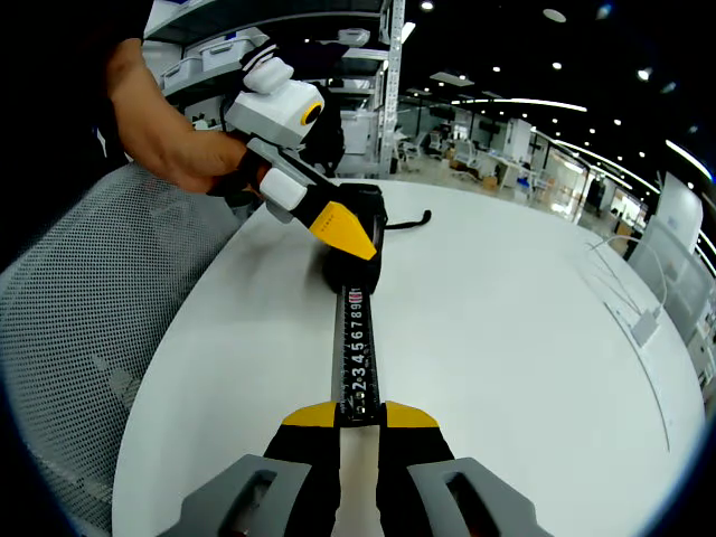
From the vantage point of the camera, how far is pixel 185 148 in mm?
134

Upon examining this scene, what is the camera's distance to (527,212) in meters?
0.53

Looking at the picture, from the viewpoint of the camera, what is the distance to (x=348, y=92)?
1489mm

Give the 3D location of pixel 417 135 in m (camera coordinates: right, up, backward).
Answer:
(1.302, 3.404, -4.495)

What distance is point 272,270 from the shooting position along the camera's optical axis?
0.23 meters

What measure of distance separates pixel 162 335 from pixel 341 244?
0.20 meters

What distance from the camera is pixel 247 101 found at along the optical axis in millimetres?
128

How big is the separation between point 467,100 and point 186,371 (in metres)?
6.34

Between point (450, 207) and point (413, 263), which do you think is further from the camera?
point (450, 207)

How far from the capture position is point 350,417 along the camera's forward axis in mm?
112

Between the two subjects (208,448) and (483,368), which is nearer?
(208,448)

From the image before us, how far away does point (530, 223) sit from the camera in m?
0.45

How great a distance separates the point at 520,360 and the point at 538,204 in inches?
183.07

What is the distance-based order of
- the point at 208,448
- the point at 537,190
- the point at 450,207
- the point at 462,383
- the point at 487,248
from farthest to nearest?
the point at 537,190, the point at 450,207, the point at 487,248, the point at 462,383, the point at 208,448

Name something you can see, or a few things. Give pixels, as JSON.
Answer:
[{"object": "grey mesh chair", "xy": [78, 370]}]

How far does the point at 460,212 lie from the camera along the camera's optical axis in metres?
0.42

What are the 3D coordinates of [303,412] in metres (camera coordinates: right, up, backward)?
(-0.023, -0.052, -0.087)

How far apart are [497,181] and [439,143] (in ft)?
5.30
